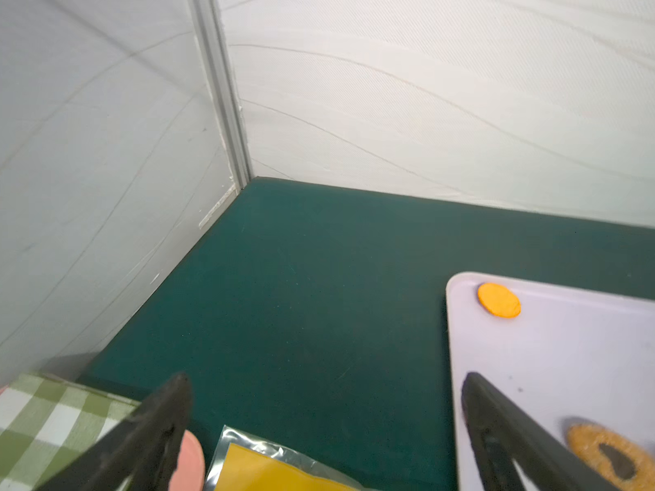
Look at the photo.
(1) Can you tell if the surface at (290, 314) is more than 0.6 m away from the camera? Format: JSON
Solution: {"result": false}
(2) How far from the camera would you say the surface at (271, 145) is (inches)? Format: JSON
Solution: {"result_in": 18.9}
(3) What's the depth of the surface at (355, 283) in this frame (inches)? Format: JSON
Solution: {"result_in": 13.2}
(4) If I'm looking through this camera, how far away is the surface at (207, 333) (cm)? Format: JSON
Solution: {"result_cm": 29.5}
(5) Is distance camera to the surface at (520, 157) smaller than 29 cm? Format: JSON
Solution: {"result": false}
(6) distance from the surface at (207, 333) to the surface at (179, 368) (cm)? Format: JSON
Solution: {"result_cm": 3.9}
